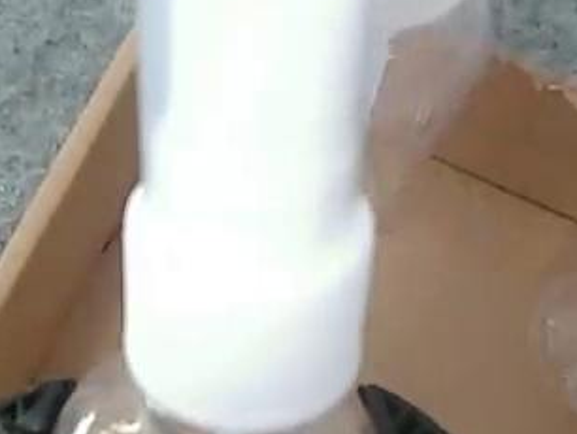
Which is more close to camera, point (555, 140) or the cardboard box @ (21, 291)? The cardboard box @ (21, 291)
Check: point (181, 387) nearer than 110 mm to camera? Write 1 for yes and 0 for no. 1
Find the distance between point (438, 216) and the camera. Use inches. 9 in
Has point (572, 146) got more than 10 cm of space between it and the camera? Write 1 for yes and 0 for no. 1
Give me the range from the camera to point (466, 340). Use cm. 23 cm
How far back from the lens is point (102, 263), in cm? 24 cm
